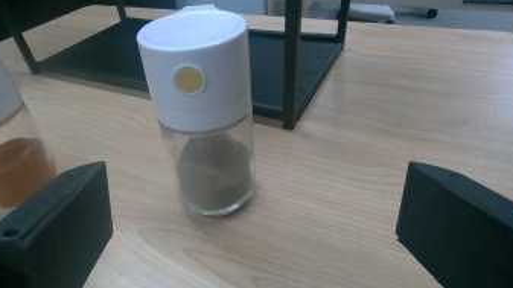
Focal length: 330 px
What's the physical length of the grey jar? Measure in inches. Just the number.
5.4
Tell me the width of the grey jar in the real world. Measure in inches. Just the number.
2.2
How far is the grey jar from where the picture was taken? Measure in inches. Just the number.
7.2
